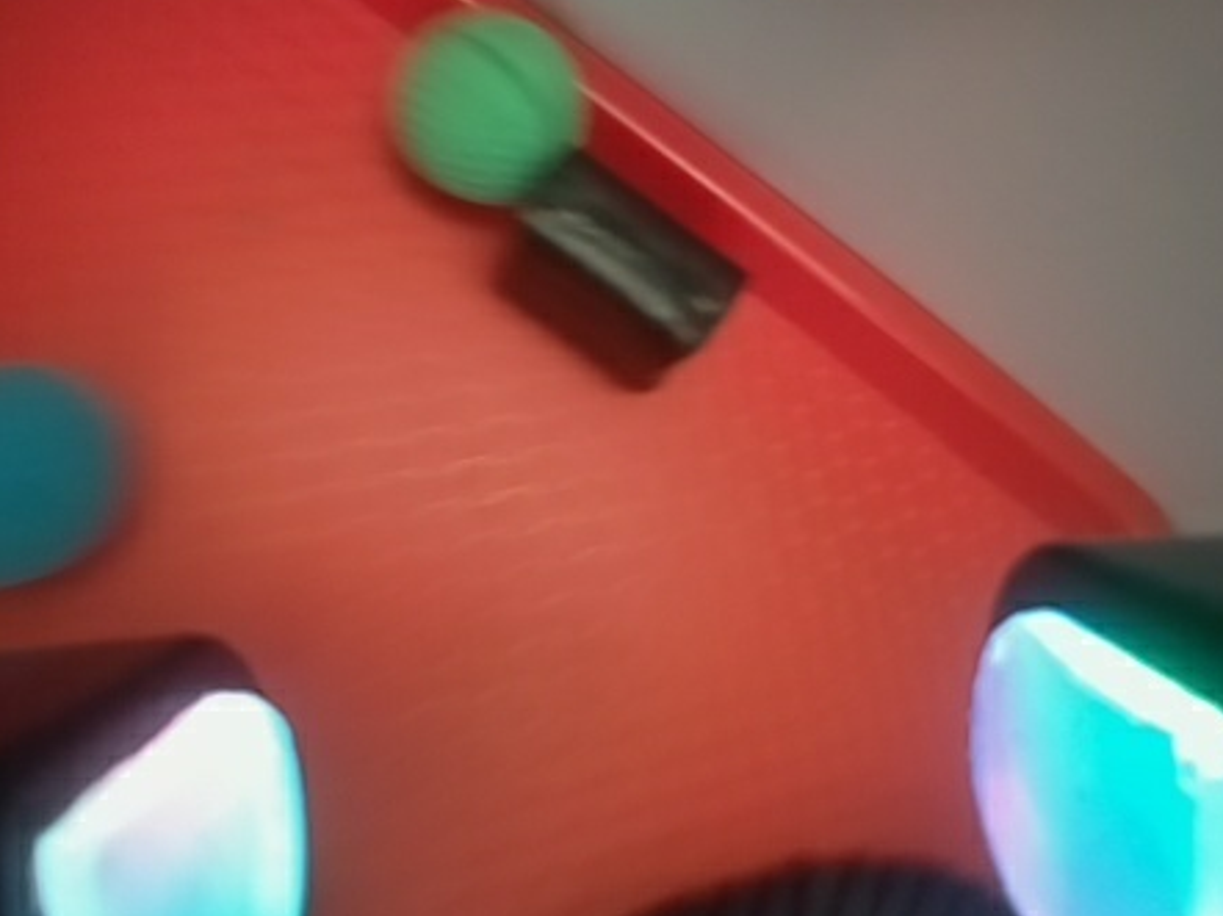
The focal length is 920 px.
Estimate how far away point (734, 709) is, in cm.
20.1
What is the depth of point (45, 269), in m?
0.180
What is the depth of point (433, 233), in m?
0.202
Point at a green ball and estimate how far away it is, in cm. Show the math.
Pixel: (491, 95)
Opposite edges: (417, 171), (552, 36)
Size in the image = √((552 − 417)² + (171 − 36)²) = 191 px
Real size ≈ 4.1 cm
Depth = focal length × real size ÷ size in the image = 920 × 4.1 ÷ 191 = 19.7 cm
